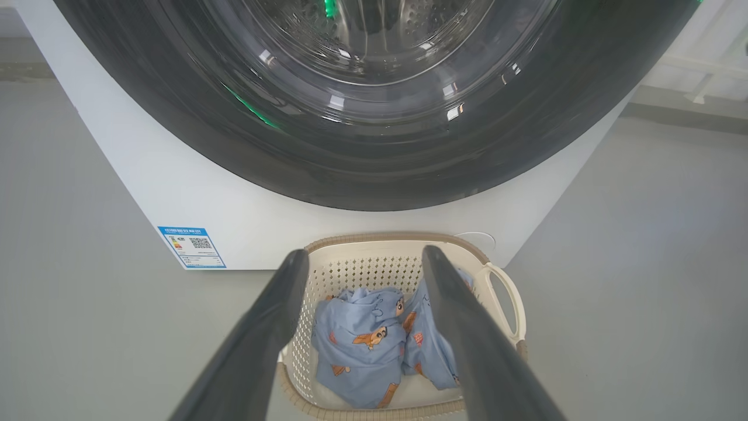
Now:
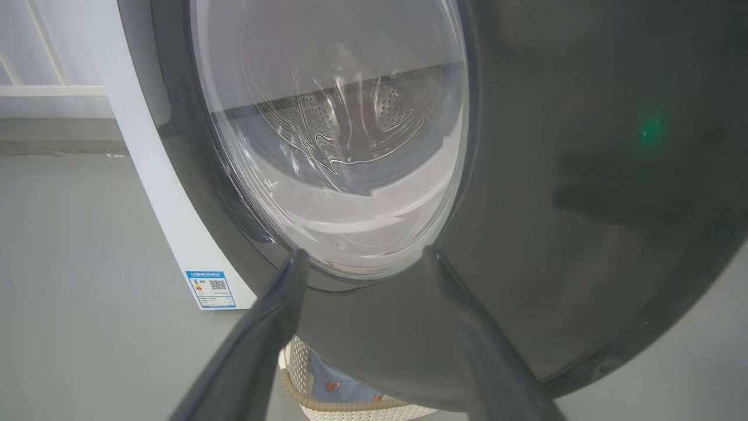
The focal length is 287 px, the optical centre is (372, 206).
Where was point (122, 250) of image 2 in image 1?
[98, 195]
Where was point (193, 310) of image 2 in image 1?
[176, 272]
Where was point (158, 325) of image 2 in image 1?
[138, 285]
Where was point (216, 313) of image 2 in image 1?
[203, 273]
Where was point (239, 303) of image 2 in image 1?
[229, 263]
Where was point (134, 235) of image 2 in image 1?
[112, 177]
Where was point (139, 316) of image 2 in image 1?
[117, 273]
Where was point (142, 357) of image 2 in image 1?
[119, 323]
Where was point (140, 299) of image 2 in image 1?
[118, 253]
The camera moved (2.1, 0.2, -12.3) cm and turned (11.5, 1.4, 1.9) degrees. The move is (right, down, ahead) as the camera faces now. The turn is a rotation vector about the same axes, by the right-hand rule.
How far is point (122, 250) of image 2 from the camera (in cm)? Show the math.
Match in image 1: (98, 195)
Lens distortion: too large to triangulate
Depth by eye ≈ 68.7 cm
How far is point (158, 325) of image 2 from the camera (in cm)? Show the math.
Match in image 1: (138, 285)
Lens distortion: small
Without the rotation = (138, 285) rotated by (-11.5, -1.4, -1.9) degrees = (109, 363)
Parallax in x = 109 - 158 = -49 px
Pixels from centre = 109 - 372 = -263 px
Depth = (focal length · move right - pixels from centre · move ahead) / parallax = (287 · 2.1 - (-263) · (-12.3)) / (-49) = (602.7 - 3234.9) / (-49) = -2632.2 / (-49) = 53.7 cm
